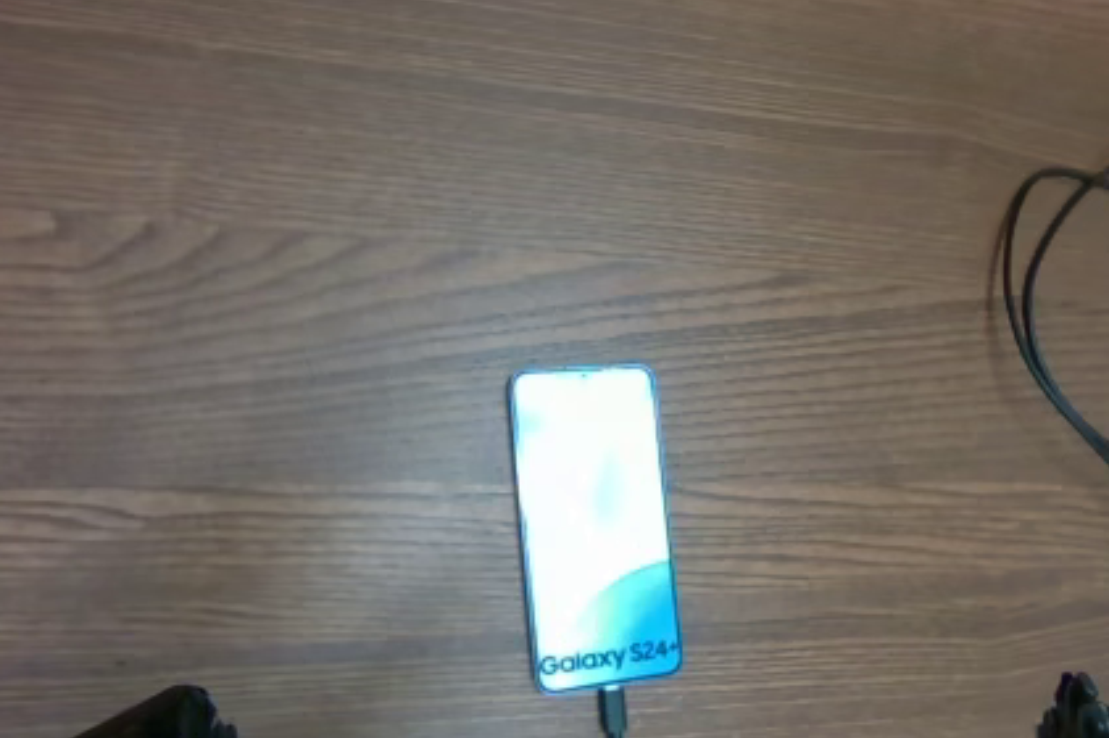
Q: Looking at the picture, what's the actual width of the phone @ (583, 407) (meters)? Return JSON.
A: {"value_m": 0.072}
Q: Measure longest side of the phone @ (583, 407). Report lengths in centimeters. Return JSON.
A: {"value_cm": 15.7}
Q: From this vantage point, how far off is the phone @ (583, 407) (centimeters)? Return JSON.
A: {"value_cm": 43.3}
